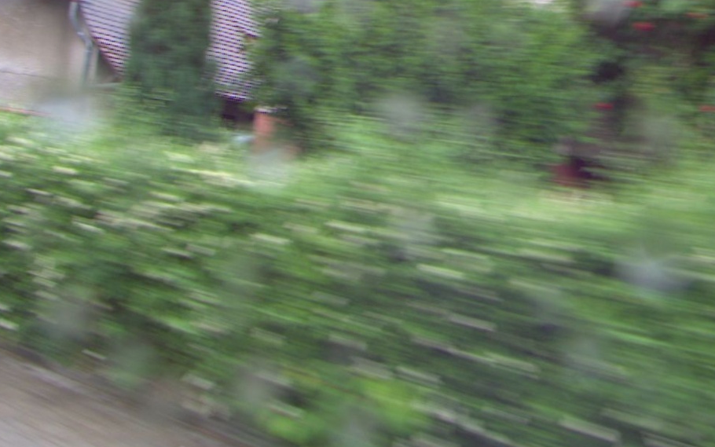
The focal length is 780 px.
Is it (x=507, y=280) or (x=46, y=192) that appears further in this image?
(x=46, y=192)

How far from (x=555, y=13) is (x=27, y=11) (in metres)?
12.7

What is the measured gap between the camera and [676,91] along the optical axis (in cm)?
821

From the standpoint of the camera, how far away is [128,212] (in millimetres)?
4181

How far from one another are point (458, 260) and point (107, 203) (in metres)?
2.14

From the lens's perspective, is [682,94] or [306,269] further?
[682,94]

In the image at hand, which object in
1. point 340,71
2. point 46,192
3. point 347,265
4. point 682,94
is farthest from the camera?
point 682,94

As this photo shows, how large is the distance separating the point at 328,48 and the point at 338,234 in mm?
4326

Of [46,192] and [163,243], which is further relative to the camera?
[46,192]

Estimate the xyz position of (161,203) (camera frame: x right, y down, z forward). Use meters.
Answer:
(-0.97, -0.10, 4.05)

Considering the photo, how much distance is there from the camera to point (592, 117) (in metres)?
8.02

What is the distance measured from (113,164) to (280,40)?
13.3 ft

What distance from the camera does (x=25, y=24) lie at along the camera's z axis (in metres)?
16.4

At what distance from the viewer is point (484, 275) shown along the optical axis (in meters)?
2.93

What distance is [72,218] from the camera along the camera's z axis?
4608mm

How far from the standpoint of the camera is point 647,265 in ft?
8.45

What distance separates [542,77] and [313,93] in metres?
2.20

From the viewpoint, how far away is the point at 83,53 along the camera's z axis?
16.8 m

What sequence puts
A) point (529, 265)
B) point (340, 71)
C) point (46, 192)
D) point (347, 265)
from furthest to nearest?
1. point (340, 71)
2. point (46, 192)
3. point (347, 265)
4. point (529, 265)

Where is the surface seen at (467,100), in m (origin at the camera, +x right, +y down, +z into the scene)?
(1.04, -1.12, 7.18)

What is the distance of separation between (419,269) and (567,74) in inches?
201

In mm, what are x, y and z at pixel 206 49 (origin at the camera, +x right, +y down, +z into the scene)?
(-1431, -1614, 7592)

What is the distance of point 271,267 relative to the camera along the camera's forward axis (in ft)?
11.8
